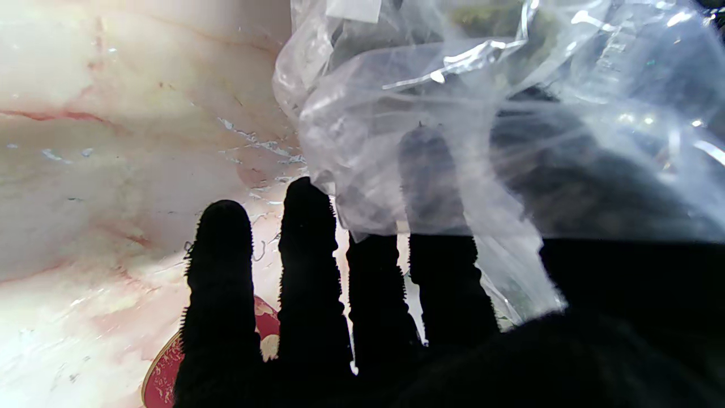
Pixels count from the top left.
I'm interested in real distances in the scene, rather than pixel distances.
How far do you reckon the spot at pixel (166, 238) is from the spot at pixel (238, 80)?
Answer:
It comes to 3.9 inches.
How far do you reckon the spot at pixel (154, 304) is from the spot at pixel (163, 183)?
Answer:
It comes to 3.1 inches.
How far do you reckon the spot at pixel (244, 187) is from the spot at pixel (142, 315)?
Answer:
It comes to 3.7 inches.
